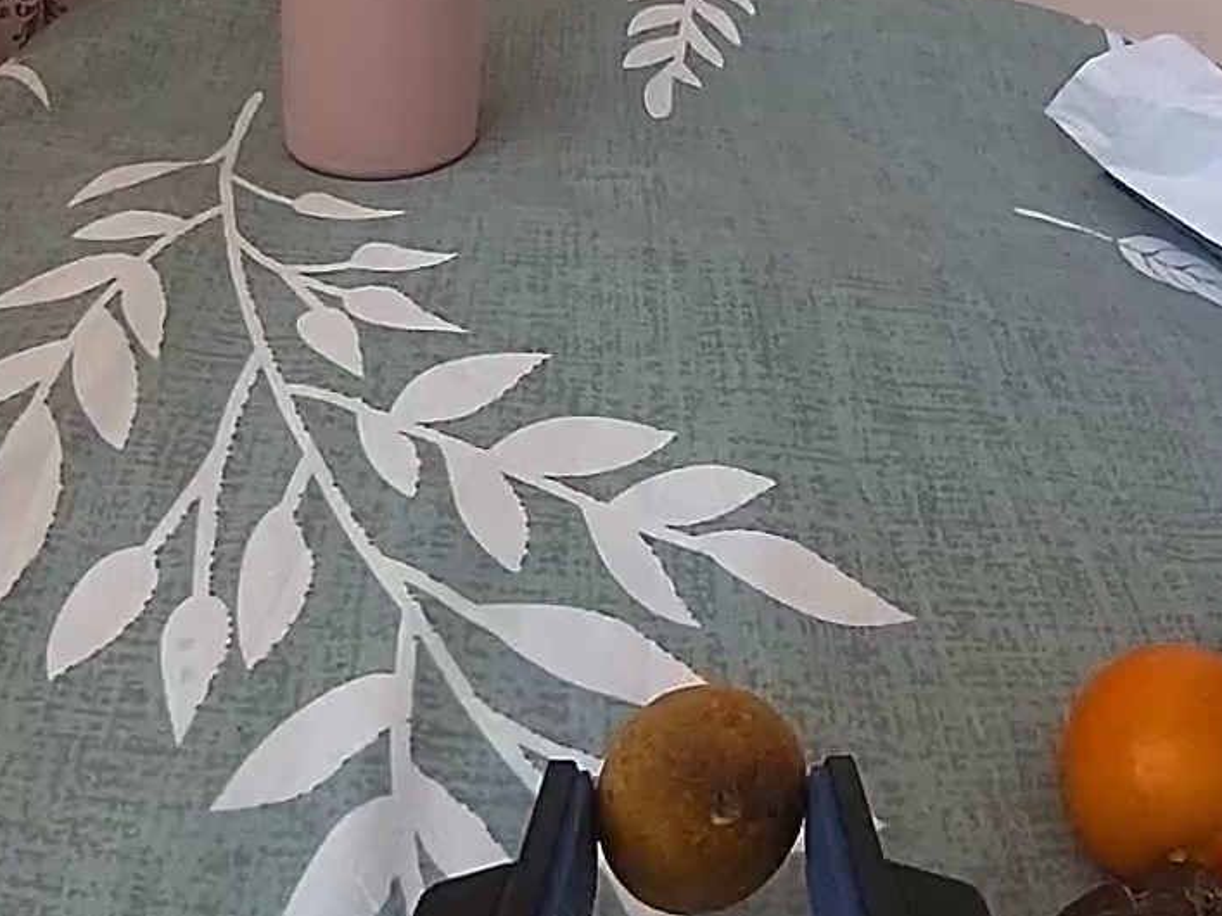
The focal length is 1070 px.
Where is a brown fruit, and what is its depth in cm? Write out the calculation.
Position in the image: (706, 771)
Edge pixels: (700, 685), (700, 911)
Apparent size = 911 − 685 = 226 px
Physical size ≈ 2.7 cm
Depth = focal length × physical size ÷ apparent size = 1070 × 2.7 ÷ 226 = 12.8 cm
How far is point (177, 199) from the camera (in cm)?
26.1
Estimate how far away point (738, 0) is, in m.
0.42
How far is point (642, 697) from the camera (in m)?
0.18
